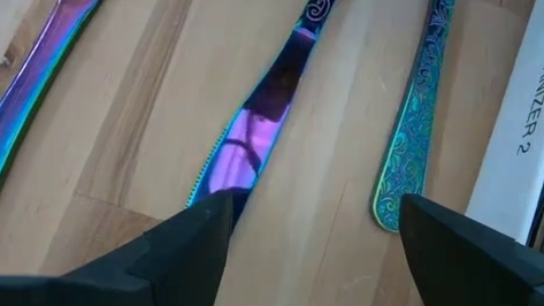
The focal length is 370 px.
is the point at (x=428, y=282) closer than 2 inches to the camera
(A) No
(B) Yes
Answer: A
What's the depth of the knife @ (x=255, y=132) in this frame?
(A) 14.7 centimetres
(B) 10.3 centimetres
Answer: A
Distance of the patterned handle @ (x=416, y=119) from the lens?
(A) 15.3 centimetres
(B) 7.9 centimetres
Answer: A
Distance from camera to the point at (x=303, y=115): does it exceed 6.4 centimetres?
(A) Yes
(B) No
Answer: A
